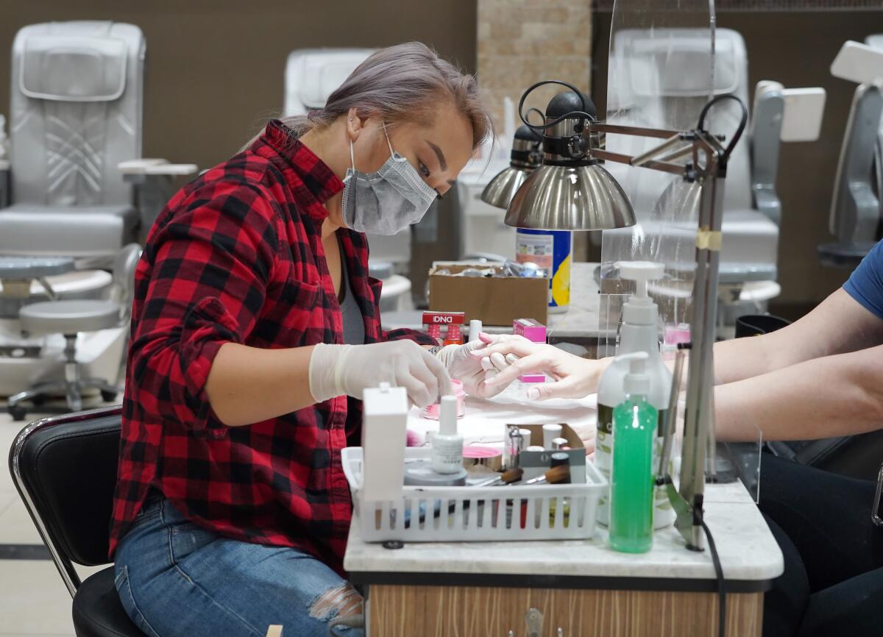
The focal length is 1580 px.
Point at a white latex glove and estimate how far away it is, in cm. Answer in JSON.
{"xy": [377, 371], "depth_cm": 183.4}
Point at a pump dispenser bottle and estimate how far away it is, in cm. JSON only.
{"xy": [616, 372], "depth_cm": 175.8}
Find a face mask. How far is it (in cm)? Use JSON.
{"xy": [385, 196], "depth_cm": 215.2}
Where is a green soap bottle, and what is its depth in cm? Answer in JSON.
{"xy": [632, 463], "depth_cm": 169.0}
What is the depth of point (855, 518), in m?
2.14
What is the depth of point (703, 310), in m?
1.69
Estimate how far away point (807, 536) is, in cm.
215.6
